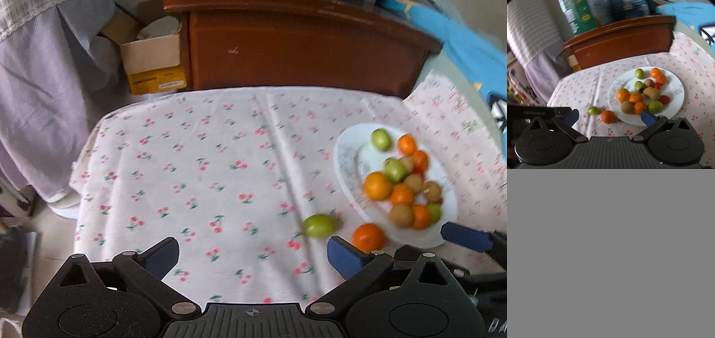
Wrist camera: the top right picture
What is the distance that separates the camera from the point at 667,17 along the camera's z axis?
24.4cm

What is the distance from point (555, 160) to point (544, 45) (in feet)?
2.175

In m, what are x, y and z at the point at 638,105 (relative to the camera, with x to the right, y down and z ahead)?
(0.059, 0.036, 0.191)

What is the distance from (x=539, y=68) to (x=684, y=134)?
720 millimetres

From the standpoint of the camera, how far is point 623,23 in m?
0.293

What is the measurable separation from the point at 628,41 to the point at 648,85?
21.7 centimetres

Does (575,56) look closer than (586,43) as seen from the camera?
No

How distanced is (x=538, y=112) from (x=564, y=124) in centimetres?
8.5

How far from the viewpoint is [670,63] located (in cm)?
30.2

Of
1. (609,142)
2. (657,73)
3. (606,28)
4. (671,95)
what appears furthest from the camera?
(606,28)

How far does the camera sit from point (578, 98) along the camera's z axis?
1.066 ft

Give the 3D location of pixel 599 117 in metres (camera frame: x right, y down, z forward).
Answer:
(-0.026, 0.076, 0.241)

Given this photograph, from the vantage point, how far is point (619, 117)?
20.5 centimetres

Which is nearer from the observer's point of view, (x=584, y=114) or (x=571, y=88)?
(x=584, y=114)

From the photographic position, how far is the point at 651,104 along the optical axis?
0.605ft

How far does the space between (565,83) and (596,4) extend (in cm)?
39.8

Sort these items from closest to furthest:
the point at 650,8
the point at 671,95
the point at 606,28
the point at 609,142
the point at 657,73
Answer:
the point at 609,142 < the point at 671,95 < the point at 657,73 < the point at 606,28 < the point at 650,8

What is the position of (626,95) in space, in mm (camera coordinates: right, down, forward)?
(41, 20, 232)

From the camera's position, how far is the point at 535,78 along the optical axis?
1.771 feet

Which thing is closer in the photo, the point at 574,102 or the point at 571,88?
the point at 574,102

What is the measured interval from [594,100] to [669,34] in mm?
389

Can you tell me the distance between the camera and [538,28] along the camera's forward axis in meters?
0.405

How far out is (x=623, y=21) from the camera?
0.286 meters
